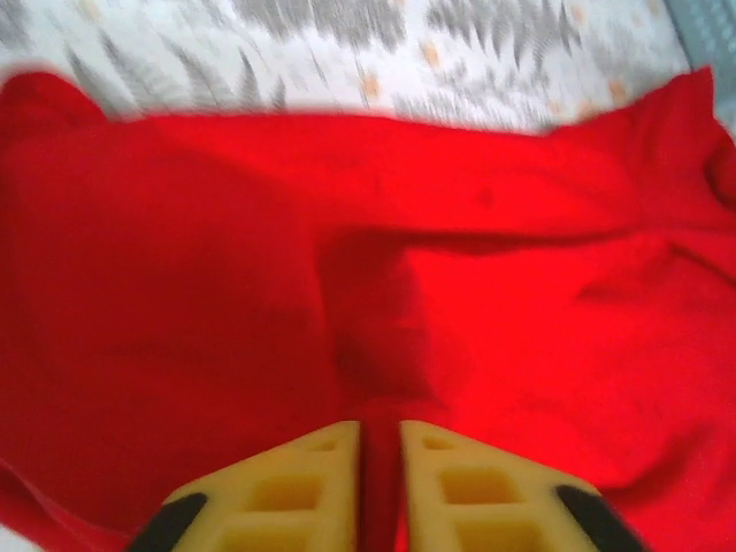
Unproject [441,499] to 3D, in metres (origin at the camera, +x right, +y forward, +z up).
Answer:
(0.010, 0.062, -0.031)

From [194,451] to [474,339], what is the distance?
0.149 metres

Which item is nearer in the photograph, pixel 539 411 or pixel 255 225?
pixel 255 225

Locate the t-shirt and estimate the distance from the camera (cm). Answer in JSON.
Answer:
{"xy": [461, 253], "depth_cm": 26.0}

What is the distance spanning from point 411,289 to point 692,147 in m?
0.291

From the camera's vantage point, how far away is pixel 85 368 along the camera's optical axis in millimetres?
180

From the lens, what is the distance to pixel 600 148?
334mm

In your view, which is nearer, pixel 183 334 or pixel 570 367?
pixel 183 334

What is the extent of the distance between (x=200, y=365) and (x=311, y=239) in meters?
0.080

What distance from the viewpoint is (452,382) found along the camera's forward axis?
0.235m

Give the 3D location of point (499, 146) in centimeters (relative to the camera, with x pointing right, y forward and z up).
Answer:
(8.5, 29.7, 8.7)

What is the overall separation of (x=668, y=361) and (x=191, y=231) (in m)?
0.304

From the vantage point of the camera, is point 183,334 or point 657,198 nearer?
point 183,334

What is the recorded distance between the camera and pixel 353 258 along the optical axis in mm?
239

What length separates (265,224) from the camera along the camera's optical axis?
22.0 centimetres

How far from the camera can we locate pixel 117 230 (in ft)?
0.656

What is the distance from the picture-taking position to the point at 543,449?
249mm

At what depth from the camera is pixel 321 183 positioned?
0.801 ft
